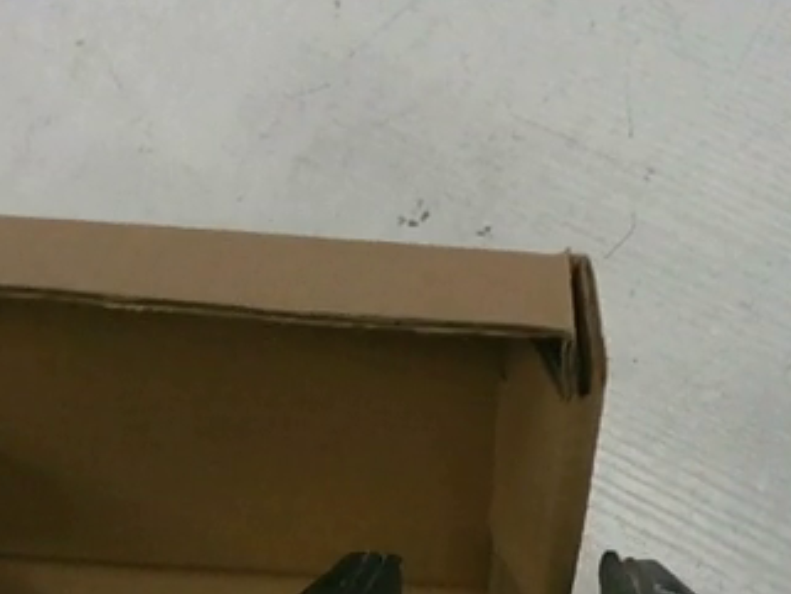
Relative to my fingertips, how far to the side is the box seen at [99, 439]? Use centimetres.
Left: 6.2 centimetres
How far should the end effector advance along its axis to be level with the box? Use centimetres.
1.6 centimetres
